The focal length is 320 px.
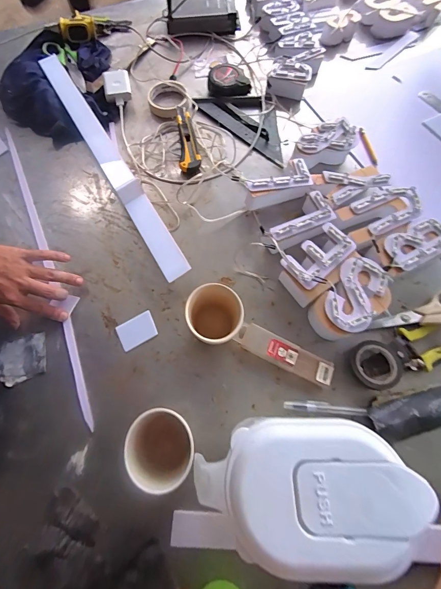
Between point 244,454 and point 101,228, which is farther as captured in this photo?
point 101,228

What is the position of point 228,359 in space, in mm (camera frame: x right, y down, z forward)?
(7, 81, 499)

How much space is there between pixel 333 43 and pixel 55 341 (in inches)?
34.01

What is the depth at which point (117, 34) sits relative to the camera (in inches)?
27.31

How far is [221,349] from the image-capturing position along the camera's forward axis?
50.1cm

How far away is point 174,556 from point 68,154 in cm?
64.9

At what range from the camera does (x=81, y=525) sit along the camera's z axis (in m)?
0.435

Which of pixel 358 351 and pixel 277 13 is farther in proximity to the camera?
pixel 277 13

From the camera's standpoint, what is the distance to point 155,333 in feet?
1.652

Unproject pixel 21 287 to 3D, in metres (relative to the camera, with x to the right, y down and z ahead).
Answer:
(-0.286, -0.015, 0.445)

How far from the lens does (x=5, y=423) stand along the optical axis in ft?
1.523

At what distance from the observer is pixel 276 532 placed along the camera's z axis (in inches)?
11.34

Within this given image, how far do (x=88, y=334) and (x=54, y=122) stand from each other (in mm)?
446

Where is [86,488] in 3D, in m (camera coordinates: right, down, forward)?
(-0.168, 0.225, 0.451)

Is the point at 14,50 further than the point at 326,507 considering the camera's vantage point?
Yes

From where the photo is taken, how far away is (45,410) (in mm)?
473

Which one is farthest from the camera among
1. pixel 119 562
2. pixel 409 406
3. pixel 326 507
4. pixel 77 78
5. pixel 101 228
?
pixel 77 78

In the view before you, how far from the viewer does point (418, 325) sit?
51.0cm

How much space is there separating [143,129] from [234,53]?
32.2 centimetres

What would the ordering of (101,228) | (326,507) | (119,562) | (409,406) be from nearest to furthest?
(326,507)
(119,562)
(409,406)
(101,228)

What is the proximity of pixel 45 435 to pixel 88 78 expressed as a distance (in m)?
0.688

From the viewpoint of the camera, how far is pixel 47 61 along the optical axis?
60.9cm

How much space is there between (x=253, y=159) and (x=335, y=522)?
53.0 cm
